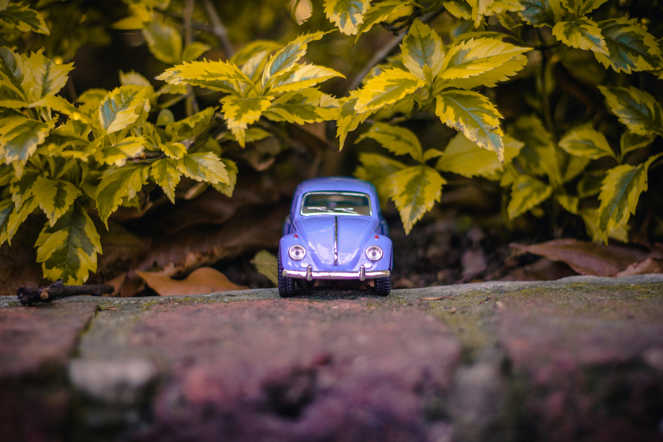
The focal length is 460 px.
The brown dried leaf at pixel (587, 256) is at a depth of 253 millimeters.
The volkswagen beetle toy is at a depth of 205 millimeters.
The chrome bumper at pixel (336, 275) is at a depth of 198 millimeters.
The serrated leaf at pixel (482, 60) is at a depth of 198 millimeters.
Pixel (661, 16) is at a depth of 248 millimeters.
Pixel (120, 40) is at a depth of 316 millimeters.
